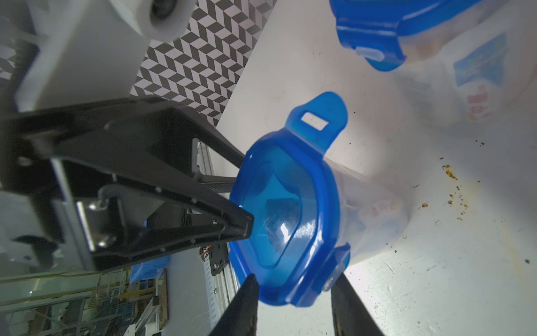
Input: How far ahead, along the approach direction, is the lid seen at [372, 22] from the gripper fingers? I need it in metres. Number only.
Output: 0.031
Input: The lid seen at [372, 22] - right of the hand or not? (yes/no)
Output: Yes
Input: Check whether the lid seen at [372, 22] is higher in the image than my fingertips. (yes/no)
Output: Yes
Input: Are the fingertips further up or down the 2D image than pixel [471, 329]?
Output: Up
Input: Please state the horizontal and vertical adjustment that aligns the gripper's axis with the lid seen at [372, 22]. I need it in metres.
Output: right by 0.035, up by 0.106
